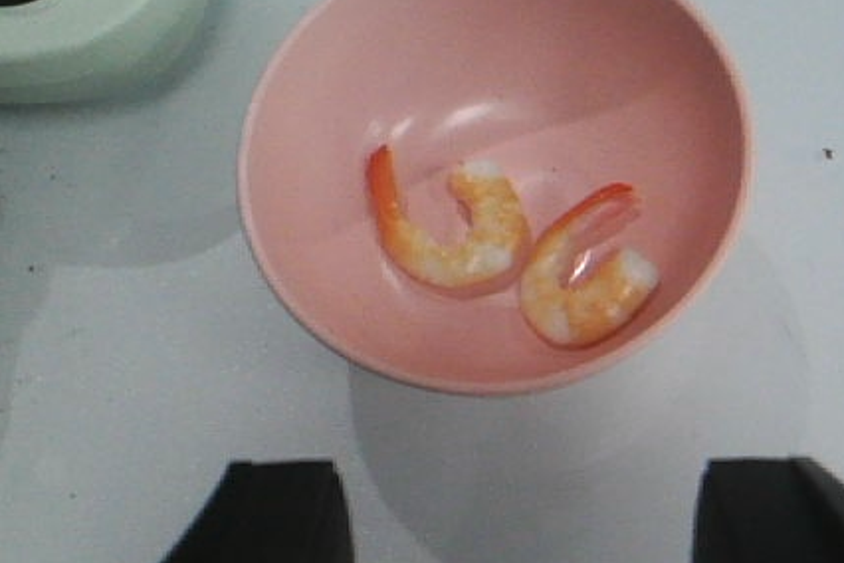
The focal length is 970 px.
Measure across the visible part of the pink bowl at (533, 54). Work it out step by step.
True size ≈ 13.5 cm
Edges: (240, 164), (749, 164)
Size in pixels = 749 - 240 = 509 px
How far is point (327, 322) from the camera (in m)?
0.25
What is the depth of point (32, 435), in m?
0.30
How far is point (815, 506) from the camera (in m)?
0.10
